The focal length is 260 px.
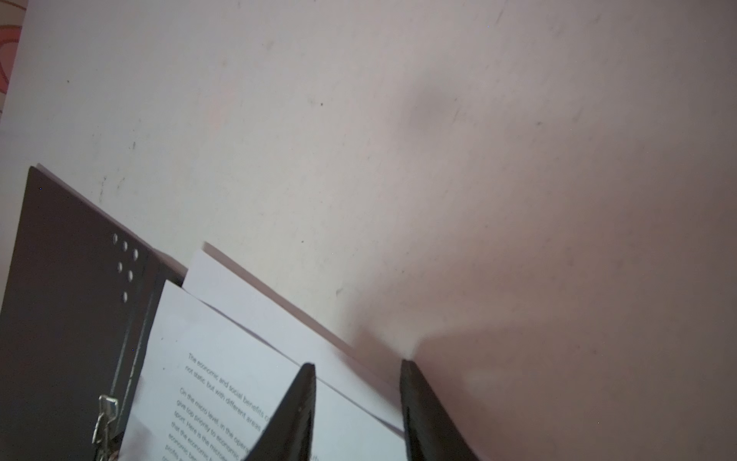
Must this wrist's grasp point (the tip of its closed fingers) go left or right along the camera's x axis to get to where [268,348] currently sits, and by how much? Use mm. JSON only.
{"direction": "left", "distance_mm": 42}

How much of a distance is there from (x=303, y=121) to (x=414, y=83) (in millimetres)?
54

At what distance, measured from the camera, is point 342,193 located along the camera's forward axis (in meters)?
0.114

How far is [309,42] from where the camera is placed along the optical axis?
0.128 metres

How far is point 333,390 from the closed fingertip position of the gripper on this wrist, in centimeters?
2.3

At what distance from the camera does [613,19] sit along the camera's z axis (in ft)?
0.258

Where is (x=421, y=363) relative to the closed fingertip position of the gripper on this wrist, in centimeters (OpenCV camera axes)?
(2.5, -0.4, 0.1)

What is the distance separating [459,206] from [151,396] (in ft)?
0.681

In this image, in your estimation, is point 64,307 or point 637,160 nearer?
point 637,160

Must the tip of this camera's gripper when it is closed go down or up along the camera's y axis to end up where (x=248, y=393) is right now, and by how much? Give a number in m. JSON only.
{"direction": "down", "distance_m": 0.026}

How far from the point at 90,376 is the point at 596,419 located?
302 mm

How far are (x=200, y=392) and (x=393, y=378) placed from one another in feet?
0.372

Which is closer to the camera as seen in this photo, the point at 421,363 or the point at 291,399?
the point at 291,399

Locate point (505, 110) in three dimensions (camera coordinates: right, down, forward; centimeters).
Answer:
(5.1, -3.9, 8.9)

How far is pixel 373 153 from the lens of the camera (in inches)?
4.30

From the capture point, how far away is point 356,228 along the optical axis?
110 mm

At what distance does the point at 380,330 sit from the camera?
0.339 ft

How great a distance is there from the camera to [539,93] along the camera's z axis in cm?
8.5

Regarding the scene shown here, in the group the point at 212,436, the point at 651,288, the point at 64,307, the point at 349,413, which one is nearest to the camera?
the point at 651,288

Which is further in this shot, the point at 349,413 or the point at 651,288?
the point at 349,413

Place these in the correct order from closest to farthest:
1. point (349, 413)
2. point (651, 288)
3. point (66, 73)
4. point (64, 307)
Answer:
1. point (651, 288)
2. point (349, 413)
3. point (64, 307)
4. point (66, 73)

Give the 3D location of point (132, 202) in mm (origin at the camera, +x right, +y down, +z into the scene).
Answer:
(-163, -18, 188)

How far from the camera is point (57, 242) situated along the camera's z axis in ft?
0.769

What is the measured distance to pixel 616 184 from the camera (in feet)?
0.249

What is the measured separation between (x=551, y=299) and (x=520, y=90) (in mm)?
65

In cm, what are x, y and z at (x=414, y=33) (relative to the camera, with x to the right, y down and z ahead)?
(2.3, -7.5, 10.5)

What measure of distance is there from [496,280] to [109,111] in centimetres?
30.1
